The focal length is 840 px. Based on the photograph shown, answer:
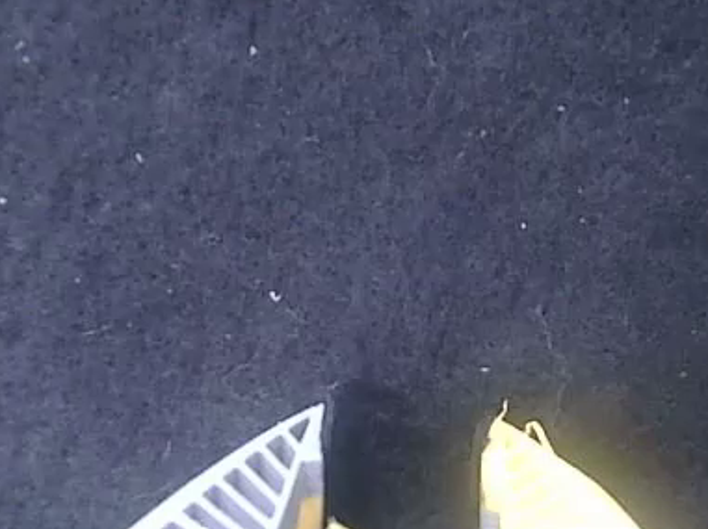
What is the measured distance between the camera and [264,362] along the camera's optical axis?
0.441 feet

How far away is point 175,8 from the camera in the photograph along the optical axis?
13.8 cm

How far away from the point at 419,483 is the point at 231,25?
0.078 metres

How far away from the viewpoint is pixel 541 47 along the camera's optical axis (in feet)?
0.443

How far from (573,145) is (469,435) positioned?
0.049 metres

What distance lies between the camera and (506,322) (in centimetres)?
13.2

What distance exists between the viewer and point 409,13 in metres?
0.137

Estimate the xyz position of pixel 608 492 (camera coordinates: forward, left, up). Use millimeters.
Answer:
(129, -40, -36)

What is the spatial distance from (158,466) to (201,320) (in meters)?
0.024

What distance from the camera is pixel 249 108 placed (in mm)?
137

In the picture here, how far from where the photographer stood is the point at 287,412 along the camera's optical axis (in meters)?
0.133

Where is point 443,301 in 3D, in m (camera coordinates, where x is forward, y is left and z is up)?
(0.133, -0.014, -0.006)

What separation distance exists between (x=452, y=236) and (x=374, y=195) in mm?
14

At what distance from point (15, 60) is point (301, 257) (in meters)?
0.055

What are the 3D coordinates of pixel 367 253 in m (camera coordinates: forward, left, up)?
(0.135, -0.002, 0.002)

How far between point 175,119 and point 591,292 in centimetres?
7.1

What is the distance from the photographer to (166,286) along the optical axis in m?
0.136

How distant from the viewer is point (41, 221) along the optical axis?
138mm
